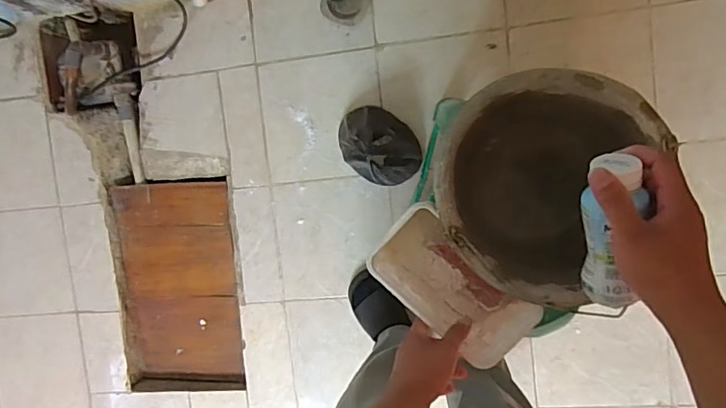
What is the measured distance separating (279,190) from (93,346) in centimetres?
73.2

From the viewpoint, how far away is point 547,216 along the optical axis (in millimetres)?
652

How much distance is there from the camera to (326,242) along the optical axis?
1247mm

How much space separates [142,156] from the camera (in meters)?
1.28

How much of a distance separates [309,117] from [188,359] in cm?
79.9

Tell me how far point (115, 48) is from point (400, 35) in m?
0.69

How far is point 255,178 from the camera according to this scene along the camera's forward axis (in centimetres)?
125.6

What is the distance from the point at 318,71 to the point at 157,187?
1.750 ft

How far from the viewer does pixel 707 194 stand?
1093 mm

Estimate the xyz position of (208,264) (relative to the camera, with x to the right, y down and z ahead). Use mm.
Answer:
(-433, 170, 1370)

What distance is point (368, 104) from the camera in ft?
3.90

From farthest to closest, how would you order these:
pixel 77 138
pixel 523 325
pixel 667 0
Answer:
pixel 77 138
pixel 667 0
pixel 523 325

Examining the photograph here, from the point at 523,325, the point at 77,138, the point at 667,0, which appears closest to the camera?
the point at 523,325

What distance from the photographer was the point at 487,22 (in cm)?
112.7

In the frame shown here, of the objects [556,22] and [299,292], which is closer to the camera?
[556,22]

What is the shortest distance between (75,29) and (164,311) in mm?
798

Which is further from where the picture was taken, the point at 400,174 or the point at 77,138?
the point at 77,138

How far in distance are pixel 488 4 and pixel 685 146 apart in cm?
53.5

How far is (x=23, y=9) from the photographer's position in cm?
118.7

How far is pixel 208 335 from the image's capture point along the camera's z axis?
1.42 metres

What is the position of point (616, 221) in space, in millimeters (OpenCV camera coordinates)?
(206, 14, 400)

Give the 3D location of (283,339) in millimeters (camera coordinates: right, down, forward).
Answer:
(-213, 364, 1315)
